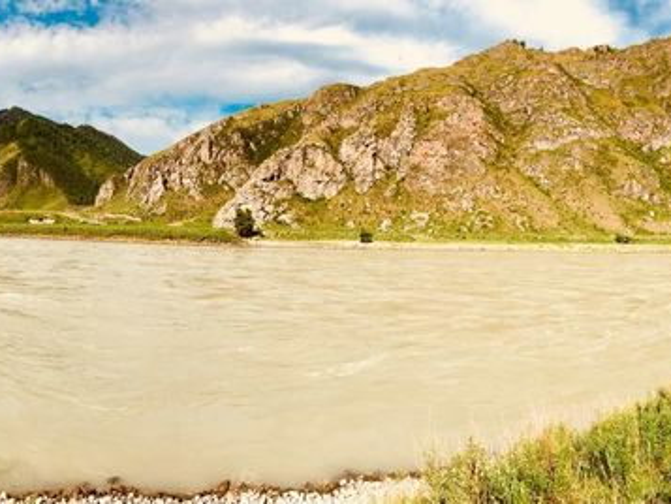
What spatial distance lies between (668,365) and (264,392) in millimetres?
16982

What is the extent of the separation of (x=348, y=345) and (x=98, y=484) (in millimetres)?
20343

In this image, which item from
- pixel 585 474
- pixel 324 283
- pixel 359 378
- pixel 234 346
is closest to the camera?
pixel 585 474

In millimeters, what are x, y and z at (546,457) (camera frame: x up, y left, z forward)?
(-3173, -3077, 12441)

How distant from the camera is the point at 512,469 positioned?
1133 centimetres

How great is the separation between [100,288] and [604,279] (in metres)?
49.9

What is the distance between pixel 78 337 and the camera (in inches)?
1371

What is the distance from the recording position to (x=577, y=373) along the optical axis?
3129cm

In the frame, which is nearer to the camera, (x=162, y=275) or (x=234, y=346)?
(x=234, y=346)

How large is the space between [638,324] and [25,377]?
3409 centimetres

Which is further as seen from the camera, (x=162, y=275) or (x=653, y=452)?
(x=162, y=275)

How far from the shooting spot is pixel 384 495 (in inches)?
591

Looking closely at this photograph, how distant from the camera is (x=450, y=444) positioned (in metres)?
20.2

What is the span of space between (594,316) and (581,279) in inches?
1281

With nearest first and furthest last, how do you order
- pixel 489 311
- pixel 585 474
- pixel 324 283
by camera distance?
1. pixel 585 474
2. pixel 489 311
3. pixel 324 283

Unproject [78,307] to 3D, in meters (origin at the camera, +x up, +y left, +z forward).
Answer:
(-3.68, 16.90, 46.19)

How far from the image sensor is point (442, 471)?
11.5 meters

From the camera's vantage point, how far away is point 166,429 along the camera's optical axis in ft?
68.1

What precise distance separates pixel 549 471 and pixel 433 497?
212 cm

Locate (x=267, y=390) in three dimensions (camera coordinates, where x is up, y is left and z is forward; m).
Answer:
(-4.86, 2.48, 26.07)

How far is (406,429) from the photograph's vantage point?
2205 cm

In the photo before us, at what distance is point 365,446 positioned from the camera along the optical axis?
20398 mm

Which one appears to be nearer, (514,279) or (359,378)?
(359,378)
